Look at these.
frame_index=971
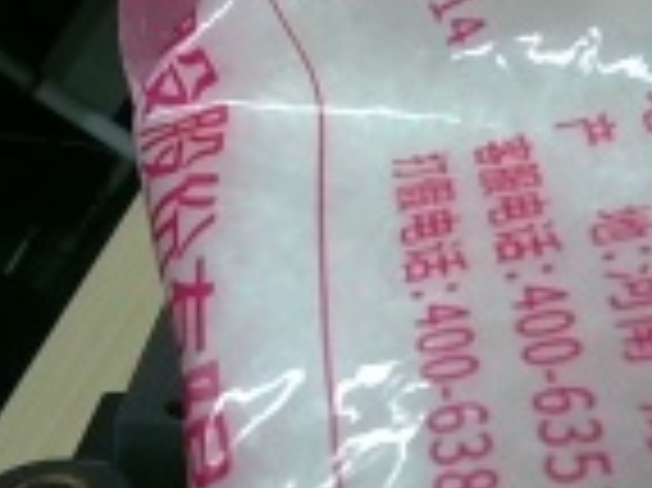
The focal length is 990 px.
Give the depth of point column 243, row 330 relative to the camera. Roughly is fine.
About 8 cm.
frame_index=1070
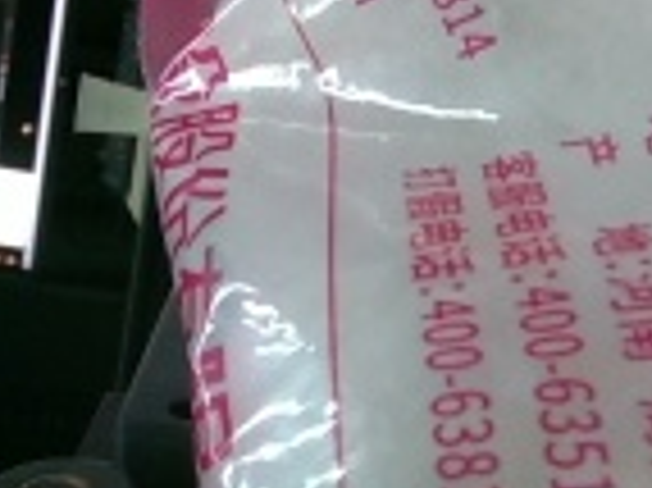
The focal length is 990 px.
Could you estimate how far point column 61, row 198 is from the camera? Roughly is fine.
About 182 cm.
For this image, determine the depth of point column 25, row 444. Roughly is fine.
About 199 cm.
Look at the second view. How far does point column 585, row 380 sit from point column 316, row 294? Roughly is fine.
About 2 cm.
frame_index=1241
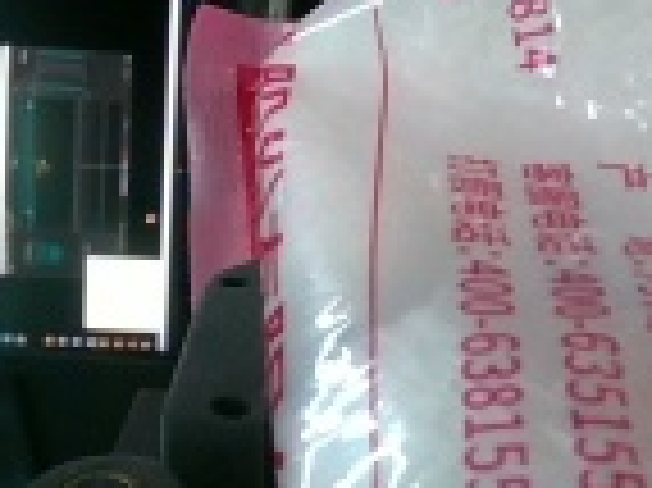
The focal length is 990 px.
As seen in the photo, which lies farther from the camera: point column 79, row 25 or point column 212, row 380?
Point column 79, row 25.
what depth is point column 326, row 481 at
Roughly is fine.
About 8 cm.
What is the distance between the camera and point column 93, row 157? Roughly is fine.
About 187 cm.
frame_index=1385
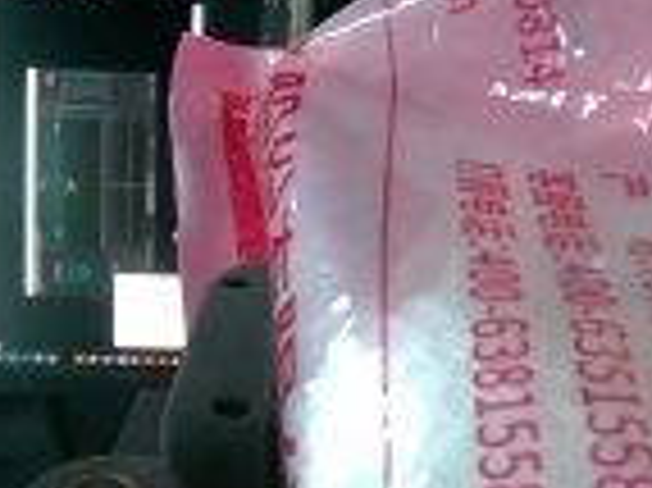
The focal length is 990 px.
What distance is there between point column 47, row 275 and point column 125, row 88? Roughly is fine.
About 38 cm.
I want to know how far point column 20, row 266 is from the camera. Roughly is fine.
About 190 cm.
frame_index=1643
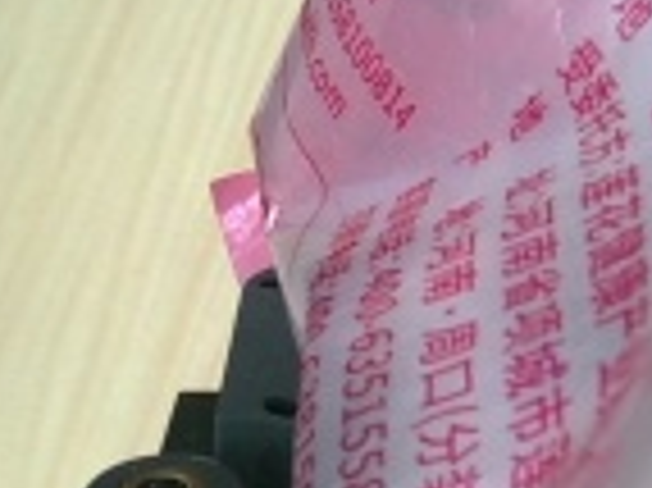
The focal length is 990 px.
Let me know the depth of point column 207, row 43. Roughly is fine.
About 28 cm.
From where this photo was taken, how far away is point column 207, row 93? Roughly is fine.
About 27 cm.
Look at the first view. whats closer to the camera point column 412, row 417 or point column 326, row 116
Point column 412, row 417.
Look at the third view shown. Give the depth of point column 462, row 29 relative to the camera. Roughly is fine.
About 15 cm.
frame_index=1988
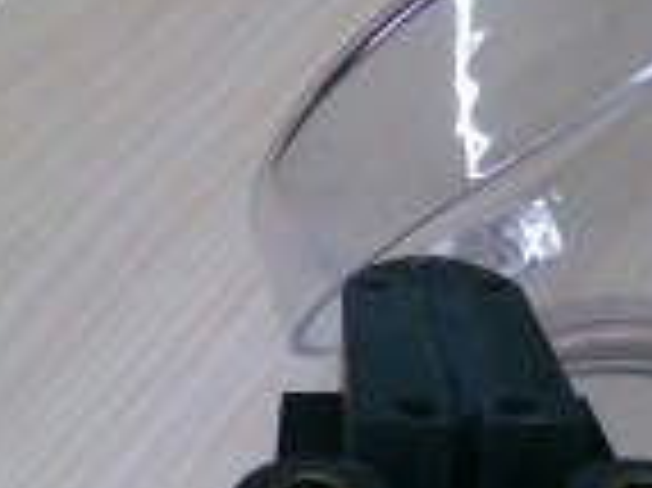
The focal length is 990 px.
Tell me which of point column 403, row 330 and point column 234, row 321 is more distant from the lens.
Point column 234, row 321.
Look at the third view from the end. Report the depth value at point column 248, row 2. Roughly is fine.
About 191 cm.
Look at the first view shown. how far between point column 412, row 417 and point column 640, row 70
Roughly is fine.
About 4 cm.
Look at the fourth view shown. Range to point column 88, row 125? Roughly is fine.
About 189 cm.
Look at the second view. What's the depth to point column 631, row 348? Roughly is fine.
About 8 cm.
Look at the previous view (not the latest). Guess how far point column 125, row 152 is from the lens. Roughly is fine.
About 29 cm.
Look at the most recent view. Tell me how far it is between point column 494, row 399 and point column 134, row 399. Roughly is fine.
About 22 cm.
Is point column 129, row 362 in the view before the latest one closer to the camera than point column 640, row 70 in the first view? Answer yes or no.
No.
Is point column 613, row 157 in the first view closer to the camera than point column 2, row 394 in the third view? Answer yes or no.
Yes.
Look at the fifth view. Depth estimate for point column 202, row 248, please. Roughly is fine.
About 25 cm.
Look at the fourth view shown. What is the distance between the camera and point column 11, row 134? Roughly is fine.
About 190 cm.
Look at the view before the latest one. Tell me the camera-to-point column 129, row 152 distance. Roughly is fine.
About 29 cm.
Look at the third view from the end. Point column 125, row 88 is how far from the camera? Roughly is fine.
About 189 cm.
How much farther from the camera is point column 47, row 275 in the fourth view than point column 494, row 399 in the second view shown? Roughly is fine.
182 cm.
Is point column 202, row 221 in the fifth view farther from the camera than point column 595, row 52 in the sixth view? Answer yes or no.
Yes.
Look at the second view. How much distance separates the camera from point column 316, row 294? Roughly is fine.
About 8 cm.
